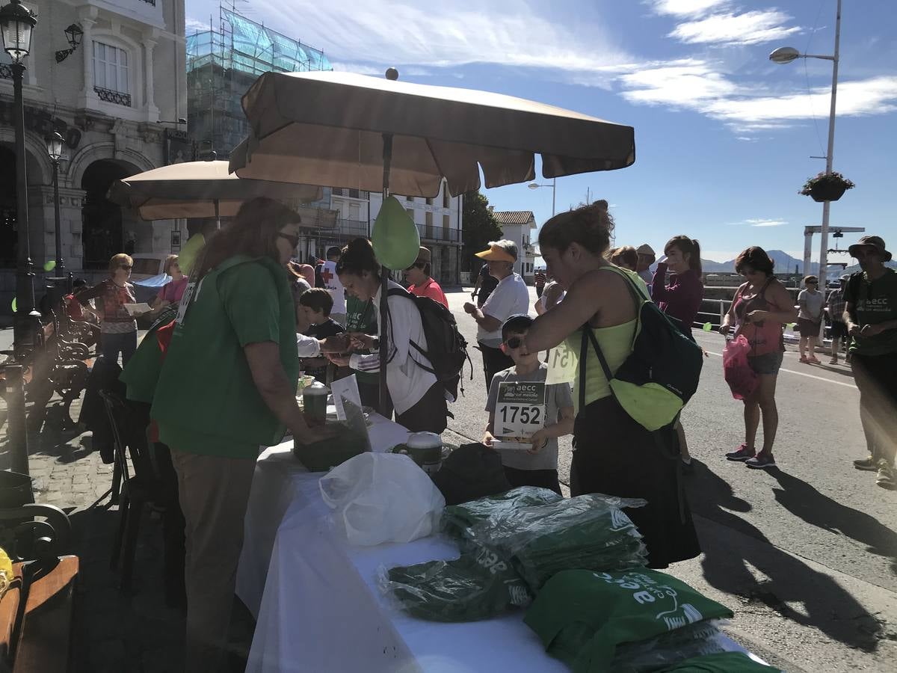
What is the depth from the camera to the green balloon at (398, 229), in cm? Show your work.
Edges: (384, 198), (403, 270)
True span across the line of sight: about 39.9 cm
Apparent span = sqrt((403 - 384)^2 + (270 - 198)^2) = 74 px
Focal length: about 630 px
Distance from the camera = focal length * true span / apparent span = 630 * 39.9 / 74 = 339.7 cm
